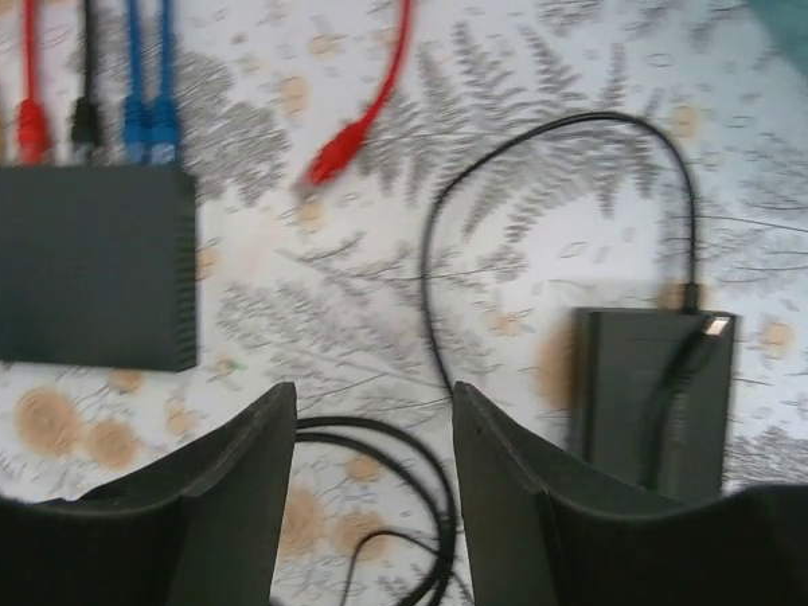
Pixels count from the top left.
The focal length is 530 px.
Prompt: Is there more horizontal room between the black power adapter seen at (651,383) and the left edge of the photo than between it and the right edge?
Response: yes

Prompt: If a robot sorting these two by position mixed up its rule and ordered them left-to-right instead of right-to-left, which comes first, the red plug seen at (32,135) or the black power adapter?
Response: the red plug

Prompt: To get the red plug out of the picture by the shortest sideways route, do I slide it left or right?
Response: left

